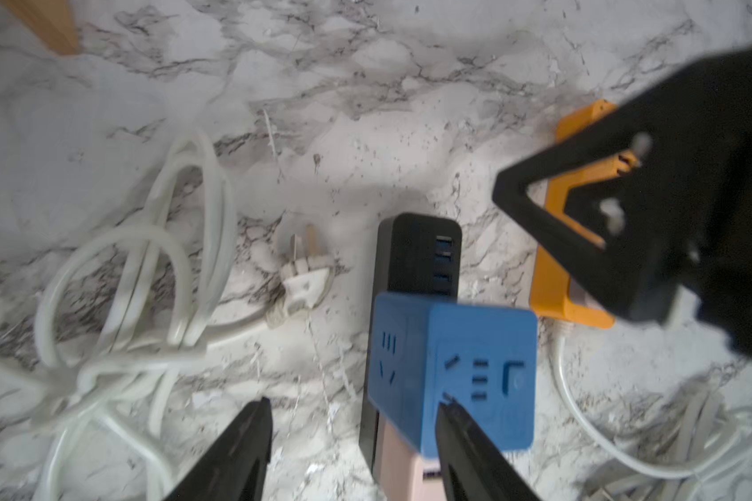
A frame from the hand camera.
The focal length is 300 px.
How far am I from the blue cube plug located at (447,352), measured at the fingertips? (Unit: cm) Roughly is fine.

~5 centimeters

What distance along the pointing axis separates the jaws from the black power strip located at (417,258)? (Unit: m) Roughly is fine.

~0.10 meters

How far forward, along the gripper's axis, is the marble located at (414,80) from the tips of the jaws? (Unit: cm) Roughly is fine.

~19 centimeters

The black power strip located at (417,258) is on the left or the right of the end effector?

right

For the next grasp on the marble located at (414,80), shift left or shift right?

right

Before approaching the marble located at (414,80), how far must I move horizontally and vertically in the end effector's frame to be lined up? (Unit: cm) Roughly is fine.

right by 5 centimeters and up by 9 centimeters

